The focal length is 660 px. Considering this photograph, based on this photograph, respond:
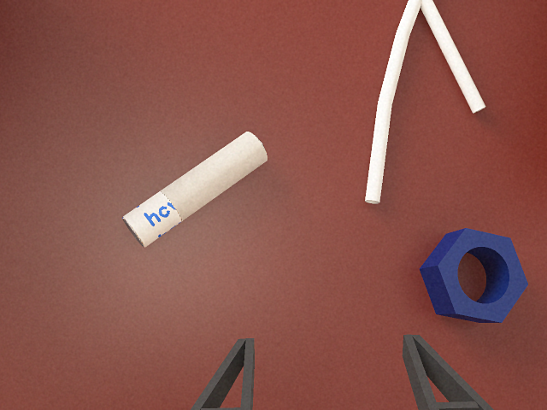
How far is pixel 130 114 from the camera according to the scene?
0.196m

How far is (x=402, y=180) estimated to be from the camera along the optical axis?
20.9 cm

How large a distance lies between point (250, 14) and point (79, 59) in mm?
54

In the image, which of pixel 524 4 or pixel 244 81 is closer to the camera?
pixel 244 81

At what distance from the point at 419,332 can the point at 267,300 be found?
4.8 cm

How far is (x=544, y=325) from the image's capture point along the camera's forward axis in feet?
0.690

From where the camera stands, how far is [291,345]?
0.634ft

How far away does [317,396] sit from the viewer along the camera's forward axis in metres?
0.192

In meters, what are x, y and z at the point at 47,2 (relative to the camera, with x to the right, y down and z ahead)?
(-0.066, -0.059, 0.196)

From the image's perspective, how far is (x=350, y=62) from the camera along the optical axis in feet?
0.698

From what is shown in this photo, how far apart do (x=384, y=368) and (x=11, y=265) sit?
11.0 cm

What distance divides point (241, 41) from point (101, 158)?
56 millimetres

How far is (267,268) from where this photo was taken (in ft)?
0.642

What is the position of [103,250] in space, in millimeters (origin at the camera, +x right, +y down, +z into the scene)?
(-48, 13, 187)

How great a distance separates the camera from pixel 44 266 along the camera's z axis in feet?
0.602
